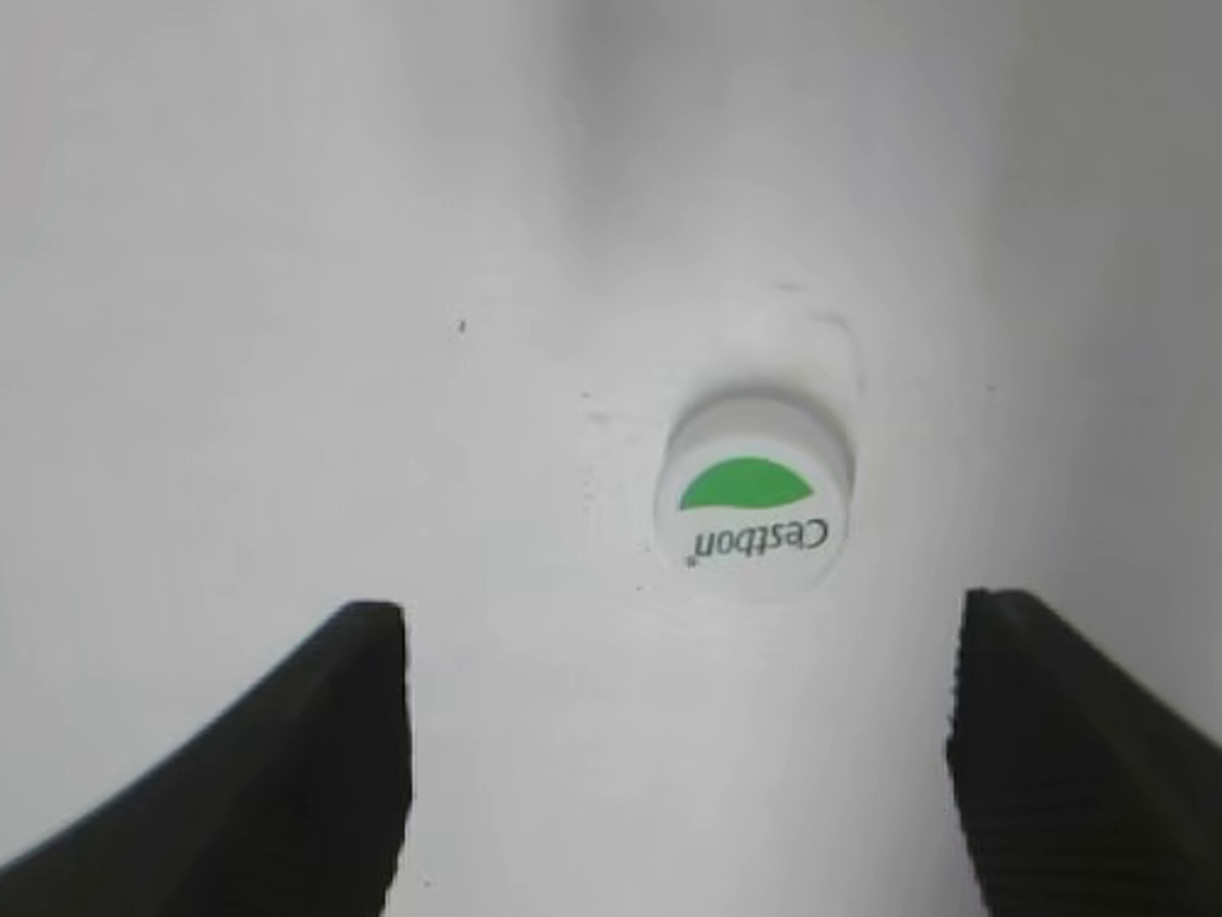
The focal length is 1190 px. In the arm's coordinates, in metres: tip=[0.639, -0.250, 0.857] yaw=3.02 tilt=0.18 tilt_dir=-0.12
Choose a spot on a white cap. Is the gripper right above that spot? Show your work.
White cap: at (757, 469)
Going straight down, the gripper lands at: (754, 423)
Offset right in the picture ≈ 0.001 m
Offset up in the picture ≈ -0.006 m
Picture right, in the arm's axes = (cos(yaw), sin(yaw)) = (cos(3.02), sin(3.02)) = (-0.993, 0.121)
Picture up, in the arm's axes = (-sin(yaw), cos(yaw)) = (-0.121, -0.993)
Move = offset right × picture right + offset up × picture up = 0.001 × (-0.993, 0.121) + (-0.006) × (-0.121, -0.993) = (0.000, 0.006) m
New position = tip + move = (0.639, -0.250) + (0.000, 0.006) = (0.639, -0.244) m
Length of the move = √(0.000² + 0.006²) = 0.006 m
Lined up (within 0.02 m)? 0.006 < 0.02, so yes
